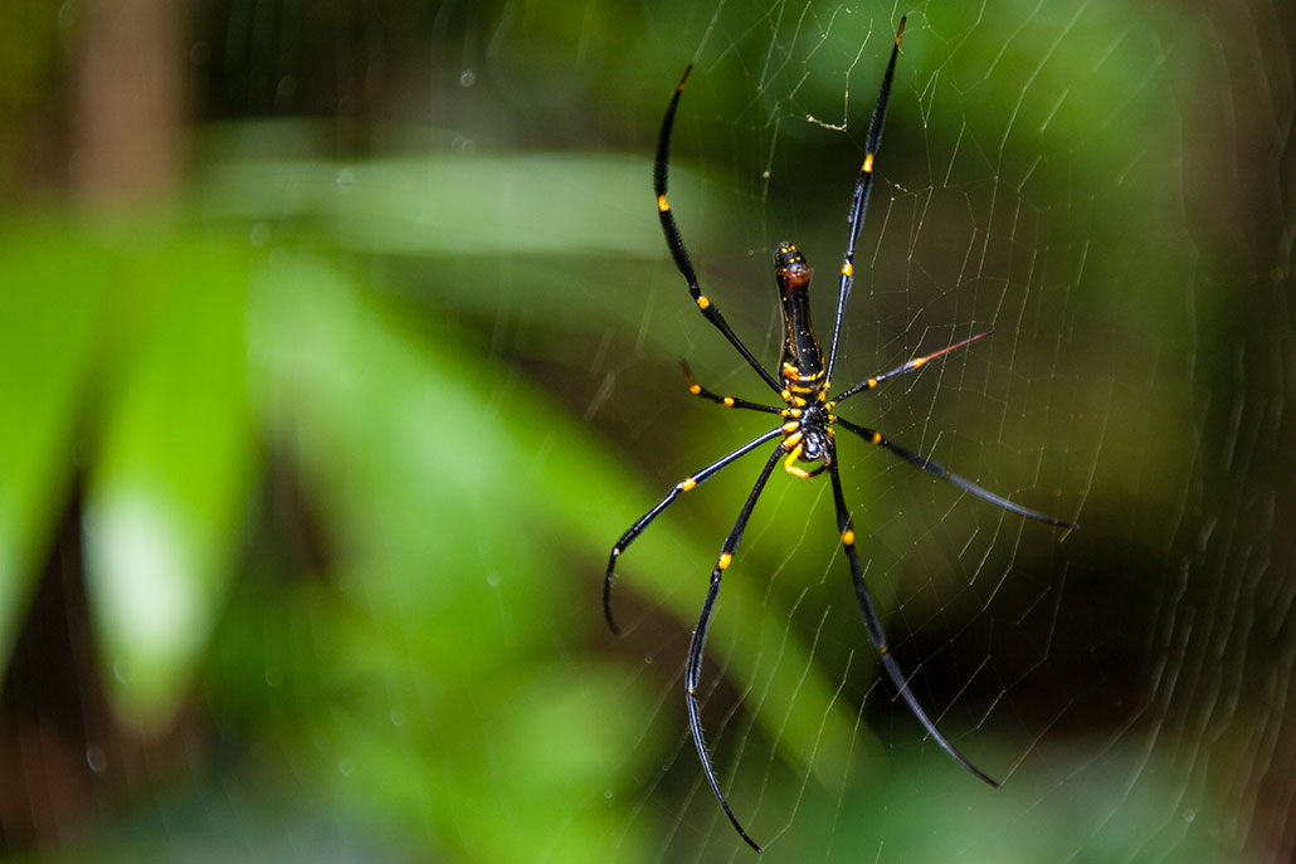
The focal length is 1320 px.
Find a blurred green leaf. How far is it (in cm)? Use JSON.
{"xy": [171, 474], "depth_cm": 56.5}
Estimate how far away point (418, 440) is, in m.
0.646
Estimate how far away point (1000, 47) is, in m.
0.812
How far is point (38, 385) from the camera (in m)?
0.577
